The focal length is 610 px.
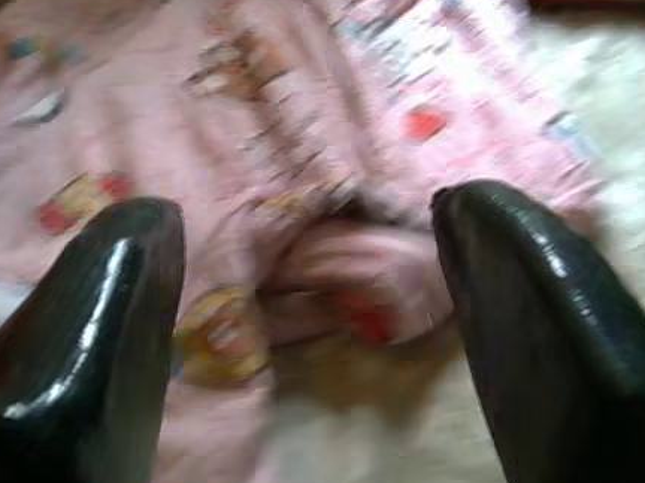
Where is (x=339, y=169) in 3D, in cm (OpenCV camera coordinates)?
(1.5, -6.9, 56.9)

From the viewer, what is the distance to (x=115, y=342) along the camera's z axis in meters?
0.062

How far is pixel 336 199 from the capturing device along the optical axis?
0.439 meters

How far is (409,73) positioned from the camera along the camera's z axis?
30.36 inches

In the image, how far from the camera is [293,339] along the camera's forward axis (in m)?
0.451

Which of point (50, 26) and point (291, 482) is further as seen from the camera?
point (50, 26)

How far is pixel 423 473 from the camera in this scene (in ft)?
1.255

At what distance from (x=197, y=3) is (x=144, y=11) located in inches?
3.42

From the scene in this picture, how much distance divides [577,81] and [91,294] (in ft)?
2.665

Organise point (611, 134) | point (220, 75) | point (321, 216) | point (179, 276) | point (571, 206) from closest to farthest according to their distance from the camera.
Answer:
point (179, 276), point (321, 216), point (571, 206), point (611, 134), point (220, 75)

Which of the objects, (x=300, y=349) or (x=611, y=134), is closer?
(x=300, y=349)

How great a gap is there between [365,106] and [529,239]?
24.60 inches

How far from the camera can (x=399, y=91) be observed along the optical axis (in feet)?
2.396

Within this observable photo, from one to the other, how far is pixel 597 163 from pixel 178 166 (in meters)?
0.441

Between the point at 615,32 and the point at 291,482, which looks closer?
the point at 291,482

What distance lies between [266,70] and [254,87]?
0.026 metres

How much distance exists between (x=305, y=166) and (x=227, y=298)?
0.233m

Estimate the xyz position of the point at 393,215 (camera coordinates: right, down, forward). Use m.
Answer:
(0.053, -0.020, 0.453)

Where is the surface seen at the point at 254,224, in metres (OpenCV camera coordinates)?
(-0.050, -0.012, 0.425)

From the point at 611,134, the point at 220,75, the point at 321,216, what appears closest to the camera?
the point at 321,216

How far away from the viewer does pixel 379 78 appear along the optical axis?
2.426 ft

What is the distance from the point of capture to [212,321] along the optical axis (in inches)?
14.96

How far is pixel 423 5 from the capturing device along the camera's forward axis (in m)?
0.908
